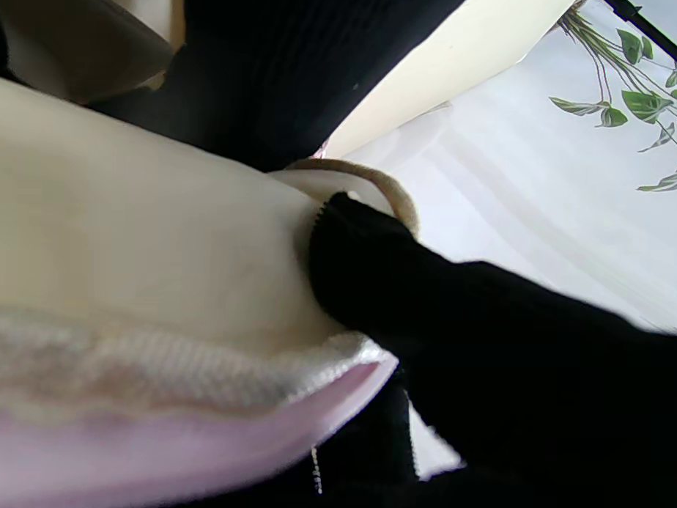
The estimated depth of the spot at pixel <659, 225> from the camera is 64.7 cm.
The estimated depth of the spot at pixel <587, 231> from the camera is 62.9 cm.
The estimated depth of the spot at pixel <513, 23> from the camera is 57.9 cm.
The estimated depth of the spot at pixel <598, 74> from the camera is 78.8 cm.
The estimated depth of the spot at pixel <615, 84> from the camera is 78.0 cm.
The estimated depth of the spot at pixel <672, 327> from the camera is 57.3 cm.
